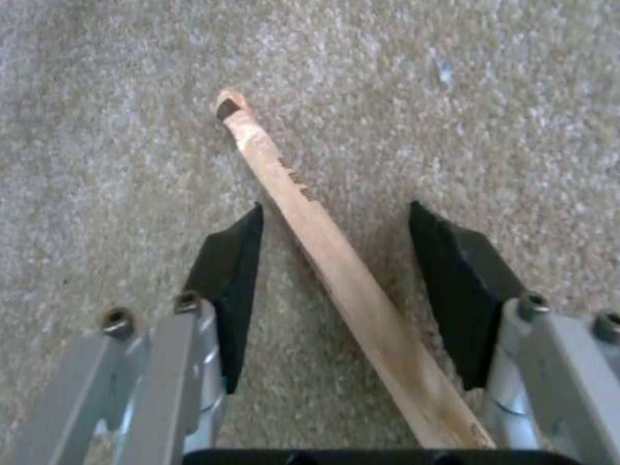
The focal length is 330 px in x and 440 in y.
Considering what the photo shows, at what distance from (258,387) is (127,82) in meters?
0.14

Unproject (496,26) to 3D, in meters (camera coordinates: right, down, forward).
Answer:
(0.078, -0.065, 0.138)

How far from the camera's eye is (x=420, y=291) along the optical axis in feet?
0.39

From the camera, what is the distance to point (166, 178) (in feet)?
0.50

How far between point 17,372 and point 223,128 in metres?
0.12

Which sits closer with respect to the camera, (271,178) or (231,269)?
(231,269)

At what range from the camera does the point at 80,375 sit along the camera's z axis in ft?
0.21

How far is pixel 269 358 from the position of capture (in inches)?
4.83

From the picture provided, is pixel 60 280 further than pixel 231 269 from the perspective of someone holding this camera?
Yes

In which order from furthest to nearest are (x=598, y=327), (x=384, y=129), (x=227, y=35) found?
(x=227, y=35)
(x=384, y=129)
(x=598, y=327)

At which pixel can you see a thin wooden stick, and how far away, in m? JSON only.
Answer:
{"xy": [333, 261], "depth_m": 0.122}

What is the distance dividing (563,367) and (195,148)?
0.15 metres

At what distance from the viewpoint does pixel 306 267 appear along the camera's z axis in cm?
12.9

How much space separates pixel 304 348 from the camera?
12.1 centimetres

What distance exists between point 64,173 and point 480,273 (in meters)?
0.19

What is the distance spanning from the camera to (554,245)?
112 mm

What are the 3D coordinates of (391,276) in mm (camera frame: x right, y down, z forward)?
(30, 12, 121)

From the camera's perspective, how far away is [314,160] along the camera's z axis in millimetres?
140
